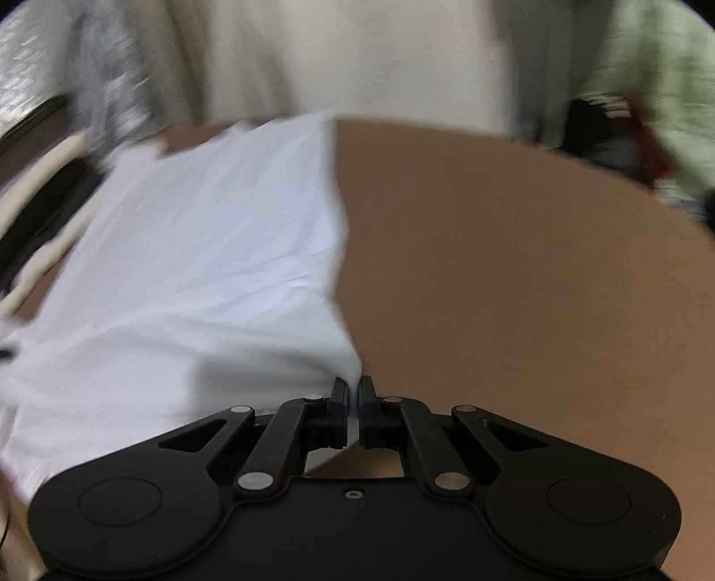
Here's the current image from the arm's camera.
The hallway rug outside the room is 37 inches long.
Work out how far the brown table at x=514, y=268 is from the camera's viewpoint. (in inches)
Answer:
About 9.4 inches.
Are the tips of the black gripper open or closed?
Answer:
Closed
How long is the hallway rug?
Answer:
The hallway rug is 37 inches long.
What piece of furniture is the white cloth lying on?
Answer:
Table
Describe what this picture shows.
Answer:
A black two-fingered gripper is pinching the edge of a white cloth spread over part of a brown table, with pale fabric hanging in the background.
